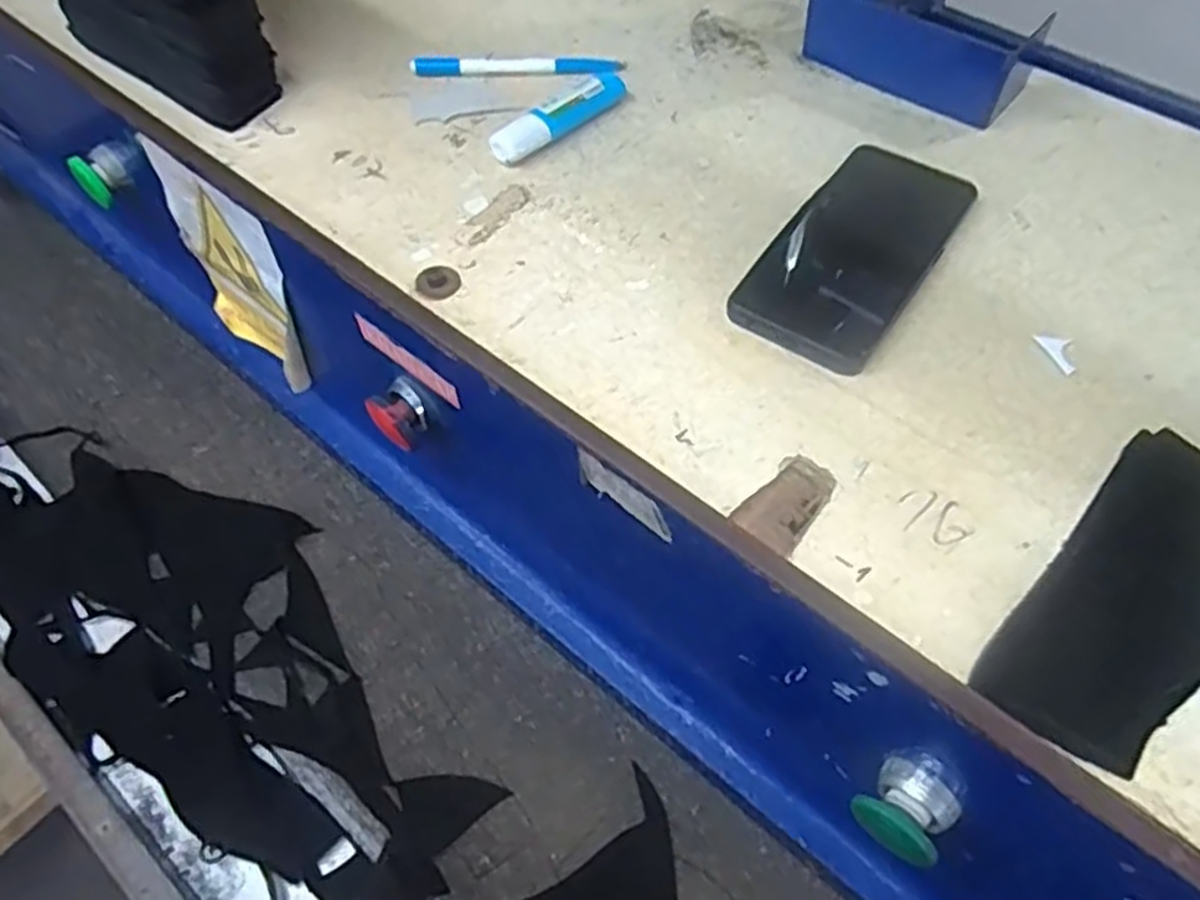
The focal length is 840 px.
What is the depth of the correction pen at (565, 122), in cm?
51.7
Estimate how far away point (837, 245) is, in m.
0.45
